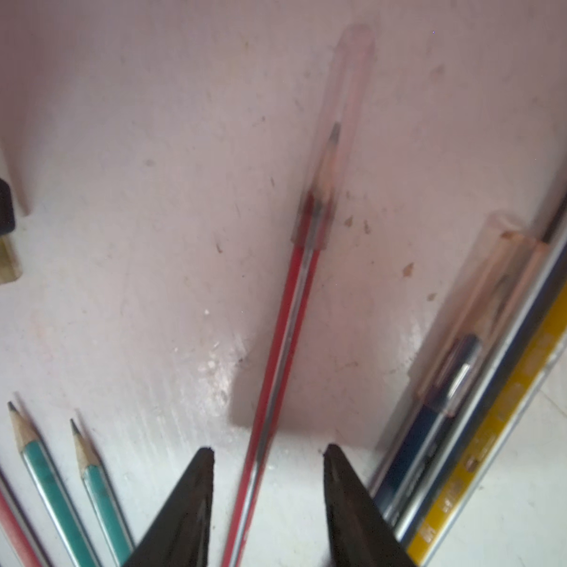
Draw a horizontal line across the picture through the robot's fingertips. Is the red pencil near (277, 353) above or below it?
above

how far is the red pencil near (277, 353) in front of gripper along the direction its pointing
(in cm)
1.8 cm

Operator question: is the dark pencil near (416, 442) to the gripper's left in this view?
no

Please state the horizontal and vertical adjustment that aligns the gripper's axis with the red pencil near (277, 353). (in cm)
right by 0.1 cm, up by 2.5 cm

